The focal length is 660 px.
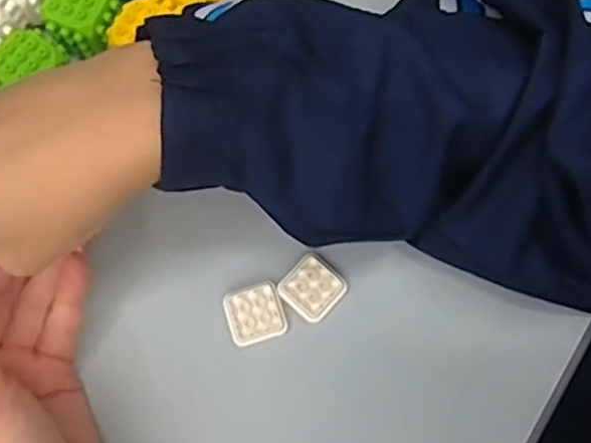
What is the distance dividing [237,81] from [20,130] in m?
0.075

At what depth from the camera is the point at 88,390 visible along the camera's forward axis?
326 mm

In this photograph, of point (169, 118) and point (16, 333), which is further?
point (16, 333)

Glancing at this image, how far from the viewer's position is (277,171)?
237 millimetres

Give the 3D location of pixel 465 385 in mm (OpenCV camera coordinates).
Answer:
(85, 82, 328)

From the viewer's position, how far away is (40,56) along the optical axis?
336mm

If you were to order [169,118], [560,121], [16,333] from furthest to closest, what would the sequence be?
1. [16,333]
2. [560,121]
3. [169,118]

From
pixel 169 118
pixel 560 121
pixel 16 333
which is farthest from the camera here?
pixel 16 333

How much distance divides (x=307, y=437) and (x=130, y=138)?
0.584ft

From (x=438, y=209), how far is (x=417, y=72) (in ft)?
0.250

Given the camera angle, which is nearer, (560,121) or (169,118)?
(169,118)

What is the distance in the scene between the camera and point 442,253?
320 mm

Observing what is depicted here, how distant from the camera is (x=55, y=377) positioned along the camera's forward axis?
0.308 meters

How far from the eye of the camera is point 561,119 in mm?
265

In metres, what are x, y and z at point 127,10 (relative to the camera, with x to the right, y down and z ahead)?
(-0.087, -0.109, 0.344)

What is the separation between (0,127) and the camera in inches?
8.88

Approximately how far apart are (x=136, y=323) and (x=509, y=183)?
0.192m

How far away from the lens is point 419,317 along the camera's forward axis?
33.4cm

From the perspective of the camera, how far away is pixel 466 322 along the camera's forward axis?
13.09 inches

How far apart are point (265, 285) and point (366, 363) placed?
6.4 centimetres

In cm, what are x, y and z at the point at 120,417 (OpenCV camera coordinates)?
(-8.5, 9.5, 32.2)

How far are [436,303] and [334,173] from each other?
0.407ft

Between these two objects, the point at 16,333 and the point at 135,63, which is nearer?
the point at 135,63
